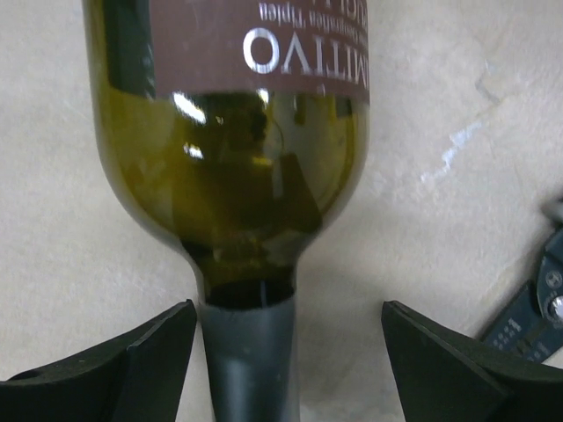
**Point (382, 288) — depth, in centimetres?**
About 15.1 cm.

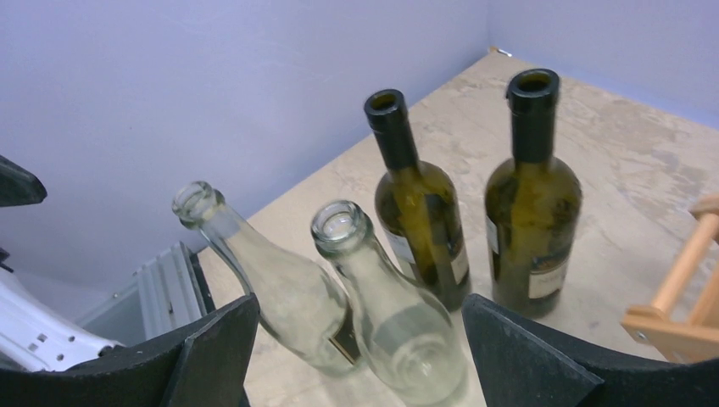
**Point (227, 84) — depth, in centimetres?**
About 55.9 cm.

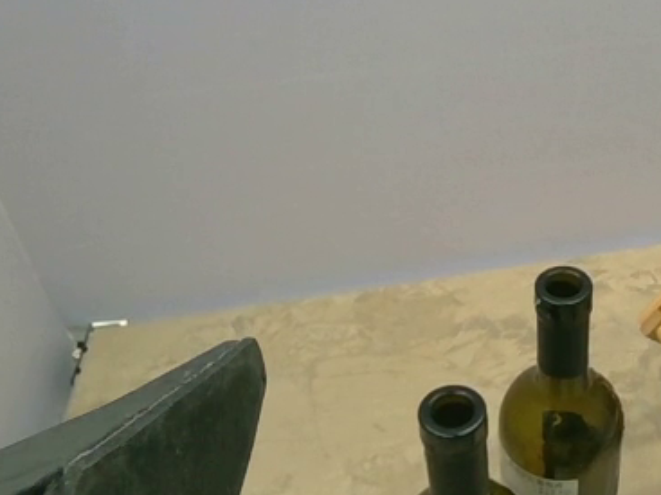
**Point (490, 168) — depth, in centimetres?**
About 76.8 cm.

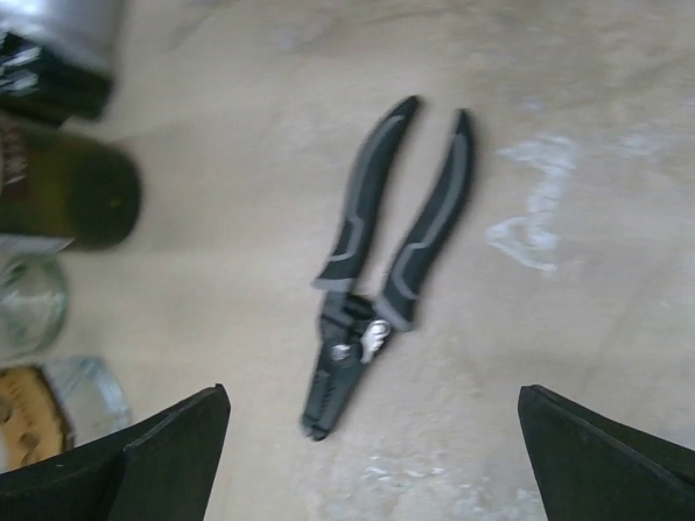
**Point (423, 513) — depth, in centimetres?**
About 23.8 cm.

